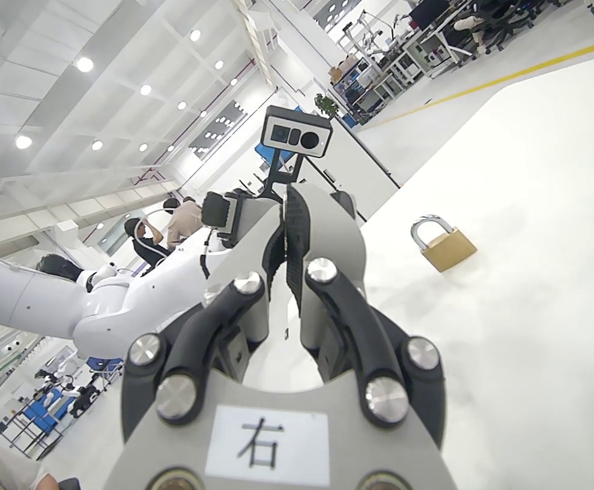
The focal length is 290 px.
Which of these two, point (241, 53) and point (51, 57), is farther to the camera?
point (241, 53)

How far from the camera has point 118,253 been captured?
565.5 cm

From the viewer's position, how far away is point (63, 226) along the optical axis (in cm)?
461.5

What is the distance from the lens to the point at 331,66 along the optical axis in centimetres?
466.1

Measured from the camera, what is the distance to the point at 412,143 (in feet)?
10.534

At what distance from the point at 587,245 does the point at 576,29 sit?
333.3 centimetres

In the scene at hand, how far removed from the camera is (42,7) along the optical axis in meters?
1.989

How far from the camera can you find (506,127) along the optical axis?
1.361ft

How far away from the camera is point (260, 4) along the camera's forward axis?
13.602ft

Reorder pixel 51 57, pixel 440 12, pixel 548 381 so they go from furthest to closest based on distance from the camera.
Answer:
pixel 440 12, pixel 51 57, pixel 548 381

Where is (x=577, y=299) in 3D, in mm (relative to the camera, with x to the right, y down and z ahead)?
(187, 37, 199)

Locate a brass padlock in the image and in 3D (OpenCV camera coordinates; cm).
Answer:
(441, 242), at (15.3, -0.3, 31.1)

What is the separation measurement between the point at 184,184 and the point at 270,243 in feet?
21.317

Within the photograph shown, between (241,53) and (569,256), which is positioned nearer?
(569,256)

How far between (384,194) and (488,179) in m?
1.986

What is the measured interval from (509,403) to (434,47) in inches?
219.14

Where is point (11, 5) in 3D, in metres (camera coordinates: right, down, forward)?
(-2.414, -1.988, 1.800)

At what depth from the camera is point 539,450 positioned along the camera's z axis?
0.538 ft
